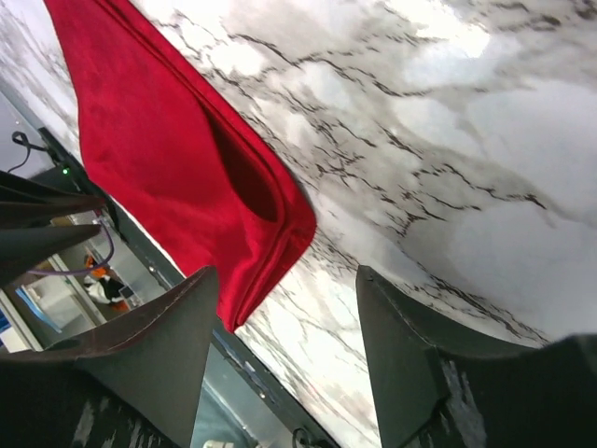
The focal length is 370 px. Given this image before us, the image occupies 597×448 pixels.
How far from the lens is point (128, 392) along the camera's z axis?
0.231ft

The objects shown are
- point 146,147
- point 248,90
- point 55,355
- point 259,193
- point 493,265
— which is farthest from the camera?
point 146,147

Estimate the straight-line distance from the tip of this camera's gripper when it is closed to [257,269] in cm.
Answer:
6.9

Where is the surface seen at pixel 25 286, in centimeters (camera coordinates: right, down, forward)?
(-159.3, 34.8, 209.3)

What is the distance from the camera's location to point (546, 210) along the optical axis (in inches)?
3.68

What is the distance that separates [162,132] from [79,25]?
85mm

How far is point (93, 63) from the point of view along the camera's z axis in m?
0.246

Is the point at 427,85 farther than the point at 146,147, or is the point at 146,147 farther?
the point at 146,147

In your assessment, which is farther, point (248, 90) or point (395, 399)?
point (248, 90)

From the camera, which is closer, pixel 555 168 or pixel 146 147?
pixel 555 168

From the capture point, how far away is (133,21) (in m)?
0.180

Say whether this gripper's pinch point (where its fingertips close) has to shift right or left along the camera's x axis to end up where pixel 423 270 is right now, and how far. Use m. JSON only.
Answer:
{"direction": "right", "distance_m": 0.052}

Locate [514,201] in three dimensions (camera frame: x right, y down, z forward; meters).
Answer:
(0.058, -0.007, 0.098)

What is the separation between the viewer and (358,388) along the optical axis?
0.248 metres

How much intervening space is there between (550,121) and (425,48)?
3.5 centimetres

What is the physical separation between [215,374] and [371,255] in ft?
2.128

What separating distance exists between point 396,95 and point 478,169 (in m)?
0.031

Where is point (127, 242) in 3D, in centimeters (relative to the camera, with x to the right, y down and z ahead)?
(-27.4, 2.6, 57.4)

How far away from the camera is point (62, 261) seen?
2.249 metres

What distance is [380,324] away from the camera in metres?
0.103

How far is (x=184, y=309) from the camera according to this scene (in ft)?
0.339

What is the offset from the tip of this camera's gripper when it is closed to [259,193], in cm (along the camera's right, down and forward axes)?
(-1.5, -3.6, 3.4)

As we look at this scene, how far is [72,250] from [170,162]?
250.0 centimetres

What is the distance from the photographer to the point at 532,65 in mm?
79

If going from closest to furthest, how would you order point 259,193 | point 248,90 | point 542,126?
point 542,126
point 248,90
point 259,193

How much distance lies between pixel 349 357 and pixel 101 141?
277 millimetres

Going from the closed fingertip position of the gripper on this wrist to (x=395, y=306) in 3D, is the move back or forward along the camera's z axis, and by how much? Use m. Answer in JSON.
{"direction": "back", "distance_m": 0.051}
